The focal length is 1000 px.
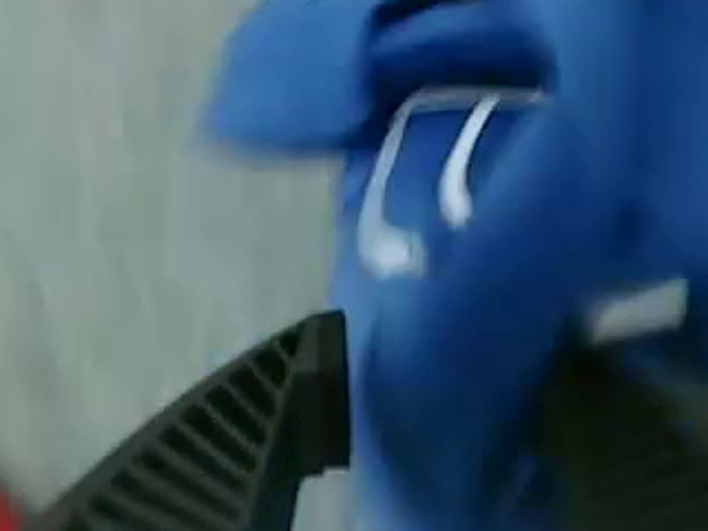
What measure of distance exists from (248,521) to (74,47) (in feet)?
0.96

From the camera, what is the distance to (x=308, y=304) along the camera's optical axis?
323mm

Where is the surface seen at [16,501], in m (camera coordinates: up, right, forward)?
(-0.073, -0.105, 0.326)

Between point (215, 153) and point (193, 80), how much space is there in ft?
0.10

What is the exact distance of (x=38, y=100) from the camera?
35.6cm

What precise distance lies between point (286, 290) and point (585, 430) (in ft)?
0.72

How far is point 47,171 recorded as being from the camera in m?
0.35

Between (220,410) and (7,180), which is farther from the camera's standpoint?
(7,180)

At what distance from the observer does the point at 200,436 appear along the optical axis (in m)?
0.11

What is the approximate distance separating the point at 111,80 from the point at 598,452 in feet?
0.93

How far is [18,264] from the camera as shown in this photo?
0.34 meters

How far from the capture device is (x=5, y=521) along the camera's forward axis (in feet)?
1.06

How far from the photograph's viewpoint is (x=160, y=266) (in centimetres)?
33.4

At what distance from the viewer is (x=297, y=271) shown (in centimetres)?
32.6

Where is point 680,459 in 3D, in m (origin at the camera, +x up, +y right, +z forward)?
(-0.020, 0.034, 0.103)

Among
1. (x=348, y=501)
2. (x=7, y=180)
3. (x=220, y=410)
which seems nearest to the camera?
(x=220, y=410)

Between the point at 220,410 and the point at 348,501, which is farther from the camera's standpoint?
the point at 348,501

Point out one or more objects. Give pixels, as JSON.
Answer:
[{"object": "blue shirt", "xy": [631, 151]}]
